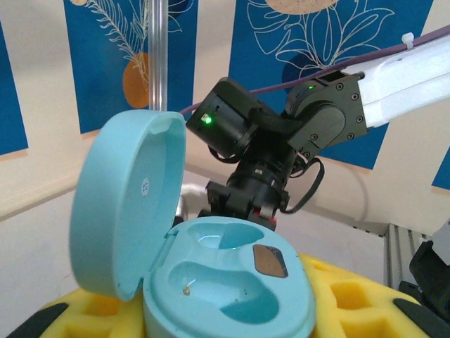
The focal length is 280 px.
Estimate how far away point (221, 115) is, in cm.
27.2
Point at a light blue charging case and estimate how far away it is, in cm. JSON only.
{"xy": [218, 277], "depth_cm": 6.7}
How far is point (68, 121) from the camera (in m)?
0.648
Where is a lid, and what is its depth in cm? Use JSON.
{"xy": [108, 202], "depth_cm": 4.8}
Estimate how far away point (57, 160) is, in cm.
64.8
